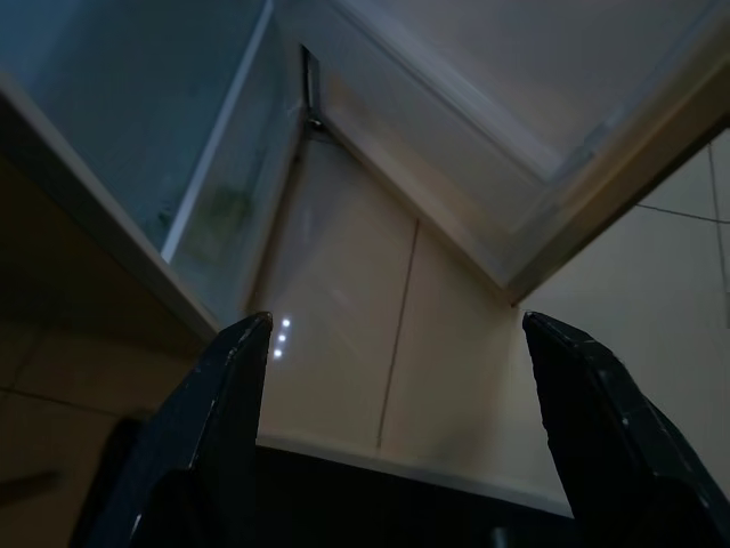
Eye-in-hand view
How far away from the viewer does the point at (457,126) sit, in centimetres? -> 52.2 centimetres
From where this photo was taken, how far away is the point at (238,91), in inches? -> 23.2 inches
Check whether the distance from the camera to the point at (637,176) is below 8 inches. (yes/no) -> No
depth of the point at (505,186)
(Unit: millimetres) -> 515 millimetres
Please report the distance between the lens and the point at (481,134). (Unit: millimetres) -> 502 millimetres
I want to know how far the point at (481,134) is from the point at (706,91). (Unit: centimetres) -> 21.7 centimetres
